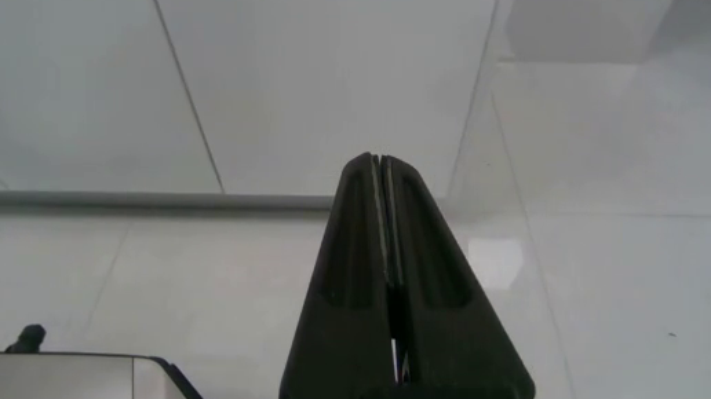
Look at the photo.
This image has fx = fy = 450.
Who's farther from the camera here, the surface at (168, 208) or the surface at (294, 105)?
a: the surface at (168, 208)
b: the surface at (294, 105)
Answer: a
Can you tell me which is farther away, the surface at (244, 339) or the surface at (569, 205)?
a: the surface at (244, 339)
b: the surface at (569, 205)
Answer: b
What's the depth to the surface at (303, 244)?
a: 155.8 centimeters
b: 77.3 centimeters
c: 313.8 centimeters
Answer: b
Give an estimate of the distance between the surface at (81, 95) and the surface at (303, 244).
a: 39.9 centimeters
b: 83.2 centimeters
c: 173.4 centimeters
d: 361.5 centimeters
Answer: a
Of the surface at (81, 95) and the surface at (21, 191), which has the smaller depth?
a: the surface at (81, 95)
b: the surface at (21, 191)
Answer: a
How far apart, point to point, are the surface at (294, 105) and the surface at (21, 191)?
a: 84.9 centimeters
b: 50.8 centimeters
c: 30.4 centimeters
d: 18.2 centimeters
Answer: b
Estimate the true distance between the surface at (244, 339) and the surface at (168, 208).
a: 29.9 centimeters
b: 16.1 centimeters
Answer: a
